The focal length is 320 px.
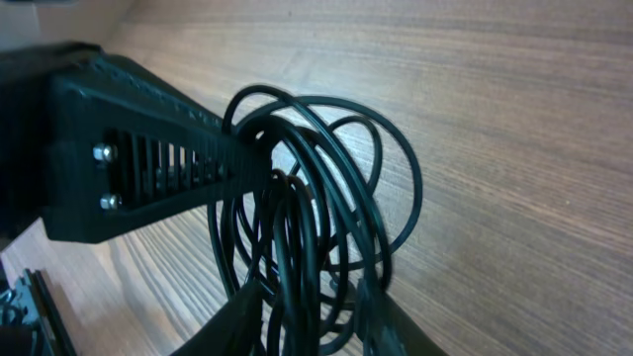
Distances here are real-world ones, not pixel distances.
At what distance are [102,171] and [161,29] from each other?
647 millimetres

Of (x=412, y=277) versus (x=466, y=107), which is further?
(x=466, y=107)

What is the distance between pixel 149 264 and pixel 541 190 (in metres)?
0.395

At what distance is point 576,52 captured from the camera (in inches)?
9.91

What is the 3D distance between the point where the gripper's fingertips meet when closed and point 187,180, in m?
0.069

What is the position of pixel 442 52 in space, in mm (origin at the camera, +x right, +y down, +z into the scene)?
(125, -121, 309)

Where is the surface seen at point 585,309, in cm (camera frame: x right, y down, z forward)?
(16.1, 7.8, 18.8)

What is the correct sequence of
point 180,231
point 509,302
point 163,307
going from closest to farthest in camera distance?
1. point 509,302
2. point 163,307
3. point 180,231

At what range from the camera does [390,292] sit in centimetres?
24.1

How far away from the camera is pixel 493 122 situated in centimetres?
25.9

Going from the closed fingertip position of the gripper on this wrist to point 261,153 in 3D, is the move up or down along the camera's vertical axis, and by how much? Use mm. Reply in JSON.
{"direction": "up", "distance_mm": 45}

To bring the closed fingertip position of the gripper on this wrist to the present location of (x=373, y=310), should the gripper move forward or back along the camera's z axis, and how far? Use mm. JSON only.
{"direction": "back", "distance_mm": 19}

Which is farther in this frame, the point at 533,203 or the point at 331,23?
the point at 331,23

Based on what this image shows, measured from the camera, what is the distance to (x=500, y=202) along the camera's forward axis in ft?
0.762

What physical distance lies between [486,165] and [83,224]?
0.256 metres

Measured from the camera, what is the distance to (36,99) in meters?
0.097

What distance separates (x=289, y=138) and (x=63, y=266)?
0.498 m

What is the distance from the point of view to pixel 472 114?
27.0 cm

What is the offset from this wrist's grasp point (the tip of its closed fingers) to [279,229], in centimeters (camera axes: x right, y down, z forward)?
(-1.3, -1.4, 3.0)

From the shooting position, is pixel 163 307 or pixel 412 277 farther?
pixel 163 307

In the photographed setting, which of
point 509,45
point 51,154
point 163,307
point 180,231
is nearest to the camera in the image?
point 51,154

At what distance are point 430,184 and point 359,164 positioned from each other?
0.067m

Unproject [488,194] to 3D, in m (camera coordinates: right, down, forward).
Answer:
(0.131, 0.013, 0.238)

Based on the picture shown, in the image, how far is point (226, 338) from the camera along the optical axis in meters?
0.061

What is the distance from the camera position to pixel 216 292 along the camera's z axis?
315 mm

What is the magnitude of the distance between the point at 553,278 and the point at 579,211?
4.8 cm

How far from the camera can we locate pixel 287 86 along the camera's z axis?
392 millimetres
